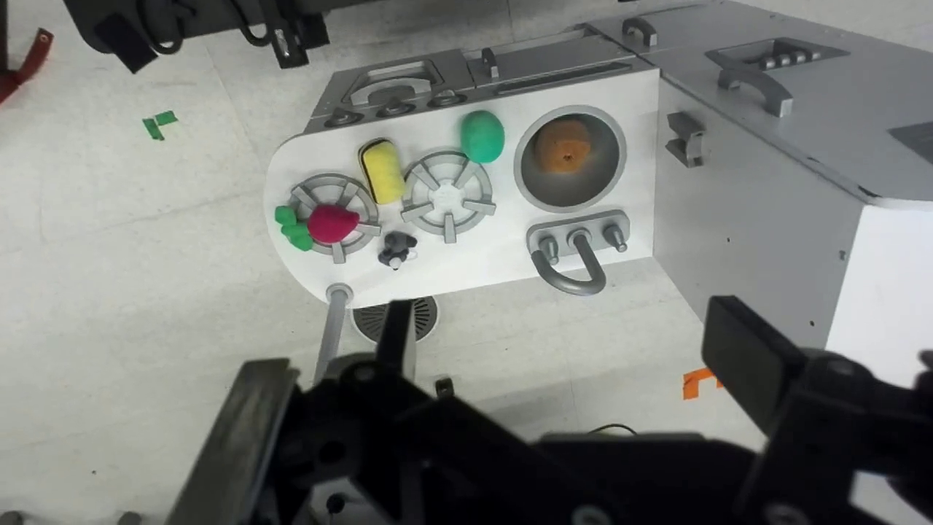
Which is the more distant of the faucet at pixel (580, 241) and the yellow toy at pixel (383, 173)?
the faucet
Which is farther out, the small grey toy at pixel (396, 249) or the white cabinet at pixel (759, 189)?
the small grey toy
In the real world, how wide is the green ball at pixel (482, 135)?
6.1 centimeters
